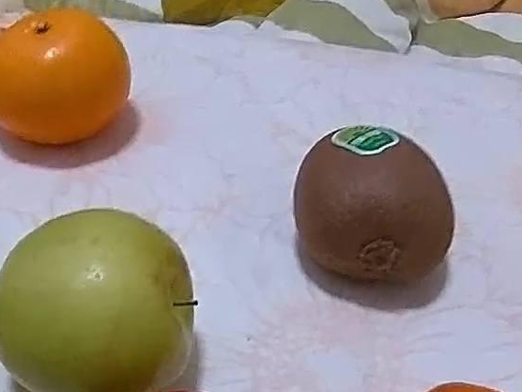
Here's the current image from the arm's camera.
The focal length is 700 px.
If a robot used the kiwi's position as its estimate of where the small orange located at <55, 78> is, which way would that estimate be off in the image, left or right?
Right
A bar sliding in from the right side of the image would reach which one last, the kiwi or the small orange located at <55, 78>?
The small orange
